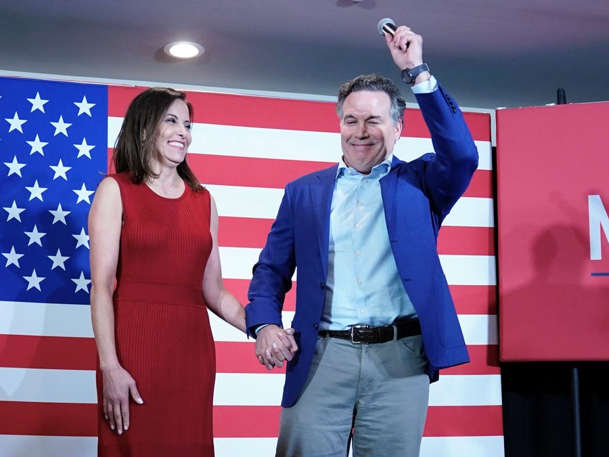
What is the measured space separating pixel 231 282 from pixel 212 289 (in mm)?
1370

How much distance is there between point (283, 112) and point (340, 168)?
6.12 ft

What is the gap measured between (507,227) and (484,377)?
2.59ft

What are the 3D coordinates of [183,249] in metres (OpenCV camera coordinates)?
(-0.35, 0.06, 2.25)

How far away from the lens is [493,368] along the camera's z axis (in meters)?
3.90

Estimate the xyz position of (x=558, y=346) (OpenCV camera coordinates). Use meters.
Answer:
(1.19, 0.55, 3.58)

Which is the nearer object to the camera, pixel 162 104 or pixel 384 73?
pixel 162 104

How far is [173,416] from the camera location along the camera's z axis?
2.15 meters

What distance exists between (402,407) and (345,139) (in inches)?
28.7

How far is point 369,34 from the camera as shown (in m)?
3.78

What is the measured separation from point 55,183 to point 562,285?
2.43 m

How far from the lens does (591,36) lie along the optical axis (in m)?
3.77

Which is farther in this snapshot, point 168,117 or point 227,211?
point 227,211

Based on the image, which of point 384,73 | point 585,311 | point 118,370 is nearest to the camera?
point 118,370

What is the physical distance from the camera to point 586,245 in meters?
3.60

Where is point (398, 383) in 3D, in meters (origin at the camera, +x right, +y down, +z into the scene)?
(0.23, 0.38, 1.89)

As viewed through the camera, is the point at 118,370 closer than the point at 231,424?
Yes

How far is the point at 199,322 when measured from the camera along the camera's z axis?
2257mm

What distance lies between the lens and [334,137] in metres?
3.96

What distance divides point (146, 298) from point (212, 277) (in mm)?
307

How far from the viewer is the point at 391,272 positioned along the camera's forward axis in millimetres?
1962

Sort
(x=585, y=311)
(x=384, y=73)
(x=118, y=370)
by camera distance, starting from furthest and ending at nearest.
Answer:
(x=384, y=73) > (x=585, y=311) > (x=118, y=370)

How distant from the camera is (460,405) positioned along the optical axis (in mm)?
3861
